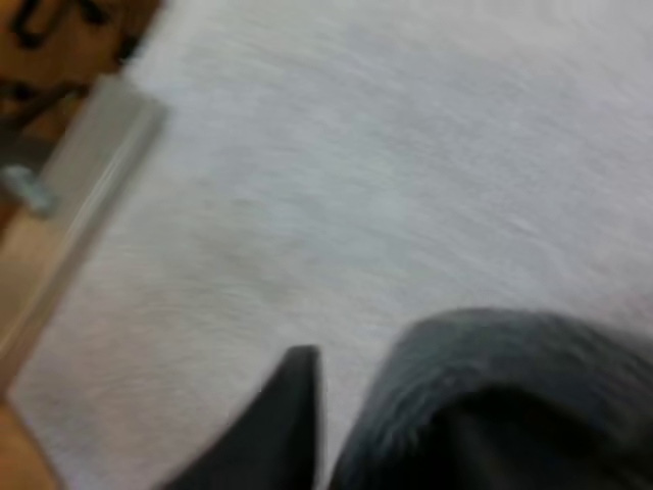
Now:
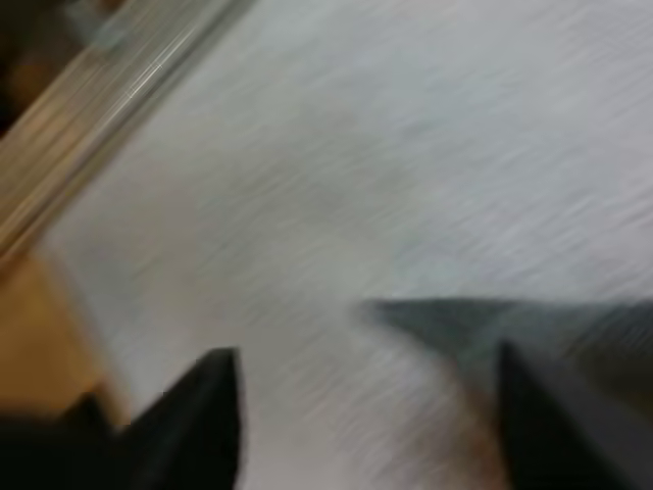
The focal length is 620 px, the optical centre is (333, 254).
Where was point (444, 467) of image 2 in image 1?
out of view
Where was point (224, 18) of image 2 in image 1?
[122, 187]
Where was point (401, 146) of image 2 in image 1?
[268, 278]
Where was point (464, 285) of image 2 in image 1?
[328, 386]
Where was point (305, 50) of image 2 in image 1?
[187, 206]
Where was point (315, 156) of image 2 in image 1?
[206, 295]
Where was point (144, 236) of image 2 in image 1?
[79, 385]
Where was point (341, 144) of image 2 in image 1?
[224, 282]
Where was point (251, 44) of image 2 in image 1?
[145, 206]
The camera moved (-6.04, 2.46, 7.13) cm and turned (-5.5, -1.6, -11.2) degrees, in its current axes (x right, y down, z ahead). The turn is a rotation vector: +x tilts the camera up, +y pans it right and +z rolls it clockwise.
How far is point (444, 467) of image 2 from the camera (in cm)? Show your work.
Same point in image 1: out of view, so can't triangulate
Estimated depth ≈ 24.6 cm
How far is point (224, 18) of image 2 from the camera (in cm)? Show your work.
Same point in image 1: (122, 187)
Lens distortion: small
With the camera's turn undone = (122, 187) rotated by (5.5, 1.6, 11.2) degrees = (160, 88)
Shift in y = 88 - 18 = 70 px
Pixels from centre = 88 - 254 = -166 px
Depth = (focal length × move down - pixels from centre × move ahead) / shift = (620 × 2.46 - (-166) × 7.13) / 70 = (1525.2 - (-1183.58)) / 70 = 2708.78 / 70 = 38.7 cm
